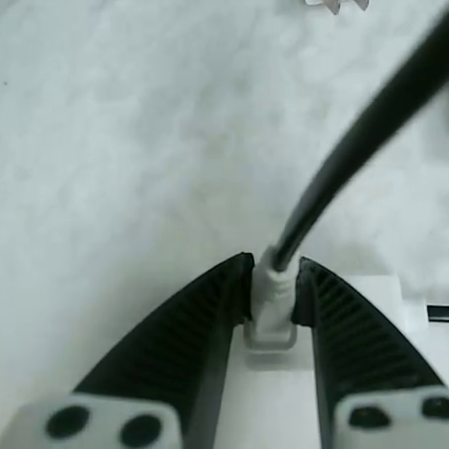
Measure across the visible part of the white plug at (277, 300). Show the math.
Real size ~ 1.3 cm
Endpoints: (250, 299), (295, 302)
Size in pixels = sqrt((295 - 250)**2 + (302 - 299)**2) = 45 px
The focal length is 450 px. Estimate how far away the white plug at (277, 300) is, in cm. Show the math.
Depth = focal length * real size / size in pixels = 450 * 1.3 / 45 = 13.0 cm
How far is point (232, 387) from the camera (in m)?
0.152
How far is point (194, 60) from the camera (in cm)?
19.1
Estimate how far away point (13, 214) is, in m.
0.180
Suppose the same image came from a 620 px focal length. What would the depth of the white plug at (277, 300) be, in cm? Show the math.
Depth = focal length * real size / size in pixels = 620 * 1.3 / 45 = 17.9 cm
